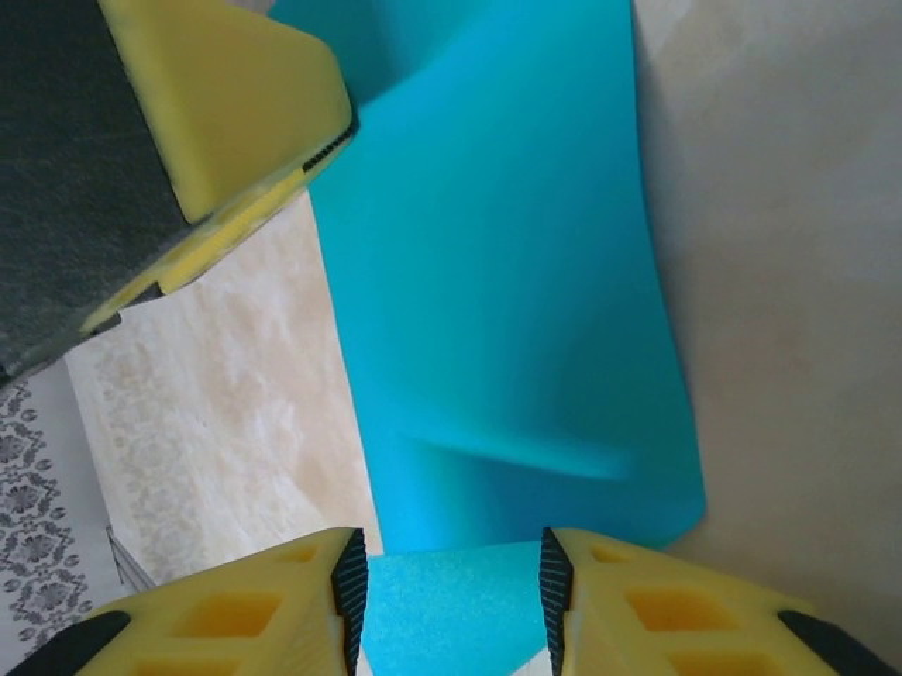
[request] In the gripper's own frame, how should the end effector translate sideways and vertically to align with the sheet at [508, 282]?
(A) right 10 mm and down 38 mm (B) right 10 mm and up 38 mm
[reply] (B) right 10 mm and up 38 mm
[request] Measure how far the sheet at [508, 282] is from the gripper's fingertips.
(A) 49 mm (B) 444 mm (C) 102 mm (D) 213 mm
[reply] (A) 49 mm
